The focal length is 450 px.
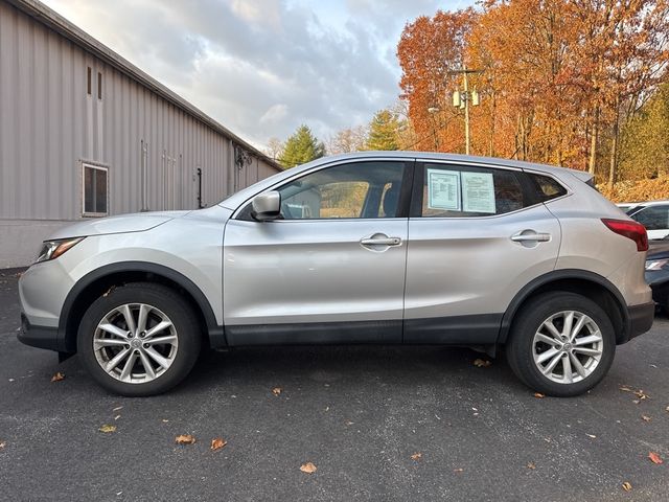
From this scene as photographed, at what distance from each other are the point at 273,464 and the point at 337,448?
1.29 ft

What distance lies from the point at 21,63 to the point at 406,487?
9919mm

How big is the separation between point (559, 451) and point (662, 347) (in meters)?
3.01

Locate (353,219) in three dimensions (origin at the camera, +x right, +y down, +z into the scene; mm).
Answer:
(140, -230, 3285)

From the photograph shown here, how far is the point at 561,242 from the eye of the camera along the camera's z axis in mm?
3297

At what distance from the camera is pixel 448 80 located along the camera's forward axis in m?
30.8

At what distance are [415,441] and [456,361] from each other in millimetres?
1595

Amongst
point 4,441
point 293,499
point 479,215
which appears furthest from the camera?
point 479,215

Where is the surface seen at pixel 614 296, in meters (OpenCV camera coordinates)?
(2.09, 0.34, 3.40)

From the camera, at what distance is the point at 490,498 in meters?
2.23

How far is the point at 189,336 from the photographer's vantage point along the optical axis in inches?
125

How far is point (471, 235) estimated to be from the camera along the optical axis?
10.7 ft

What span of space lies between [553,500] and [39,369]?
3924 mm

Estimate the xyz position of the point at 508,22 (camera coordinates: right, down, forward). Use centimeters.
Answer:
(750, -984, 1961)

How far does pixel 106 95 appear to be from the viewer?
11.0 metres

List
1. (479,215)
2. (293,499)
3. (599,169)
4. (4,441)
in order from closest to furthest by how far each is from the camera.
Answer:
(293,499) < (4,441) < (479,215) < (599,169)

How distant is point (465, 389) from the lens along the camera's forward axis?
3.53 meters

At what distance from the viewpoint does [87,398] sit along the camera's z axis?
325 cm

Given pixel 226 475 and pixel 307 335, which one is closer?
pixel 226 475

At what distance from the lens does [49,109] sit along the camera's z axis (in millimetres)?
9188

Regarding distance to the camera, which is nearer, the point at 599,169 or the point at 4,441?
the point at 4,441

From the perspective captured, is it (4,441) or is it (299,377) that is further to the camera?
(299,377)

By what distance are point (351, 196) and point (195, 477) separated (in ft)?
6.92
